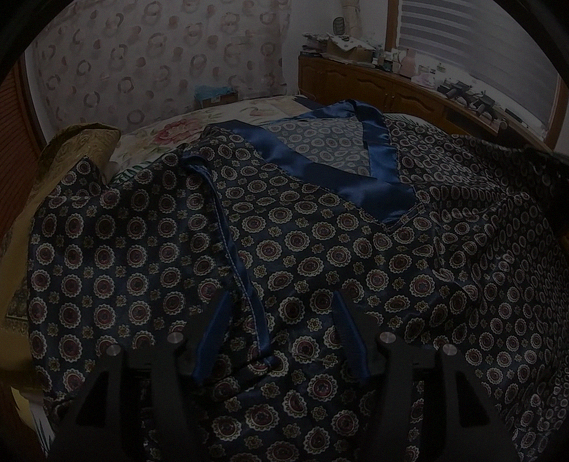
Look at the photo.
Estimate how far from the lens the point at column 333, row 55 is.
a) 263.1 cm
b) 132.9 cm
b
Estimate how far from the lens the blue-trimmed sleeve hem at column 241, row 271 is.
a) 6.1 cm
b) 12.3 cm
b
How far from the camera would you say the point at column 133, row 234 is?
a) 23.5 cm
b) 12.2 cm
b
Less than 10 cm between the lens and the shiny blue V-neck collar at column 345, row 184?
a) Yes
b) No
b
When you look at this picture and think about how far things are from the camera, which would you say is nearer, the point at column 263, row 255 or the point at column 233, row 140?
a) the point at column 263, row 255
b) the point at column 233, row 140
a
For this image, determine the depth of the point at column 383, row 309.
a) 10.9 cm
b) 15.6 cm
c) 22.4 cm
a
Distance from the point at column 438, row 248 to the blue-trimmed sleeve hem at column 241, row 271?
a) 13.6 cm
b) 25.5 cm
a
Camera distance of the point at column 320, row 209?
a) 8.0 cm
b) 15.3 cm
b
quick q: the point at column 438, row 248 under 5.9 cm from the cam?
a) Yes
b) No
b
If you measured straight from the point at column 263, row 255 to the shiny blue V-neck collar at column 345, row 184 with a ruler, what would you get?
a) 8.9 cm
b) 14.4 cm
a
